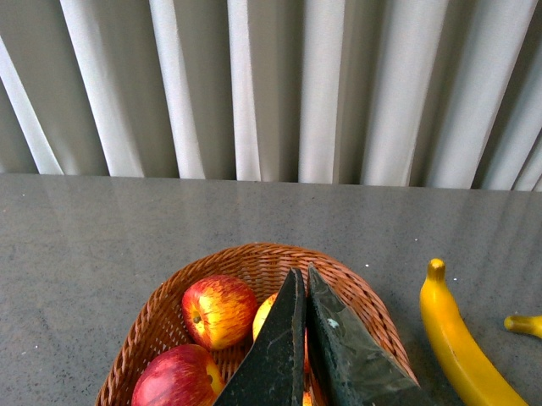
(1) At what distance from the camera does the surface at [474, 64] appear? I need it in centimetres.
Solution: 54.6 cm.
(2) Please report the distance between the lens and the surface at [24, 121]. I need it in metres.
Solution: 0.660 m.
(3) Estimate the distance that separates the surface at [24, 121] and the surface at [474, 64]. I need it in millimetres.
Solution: 828 mm.
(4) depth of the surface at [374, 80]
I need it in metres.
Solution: 0.593 m.
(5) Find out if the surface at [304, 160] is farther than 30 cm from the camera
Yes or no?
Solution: Yes.
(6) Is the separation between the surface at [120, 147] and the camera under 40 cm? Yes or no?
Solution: No.
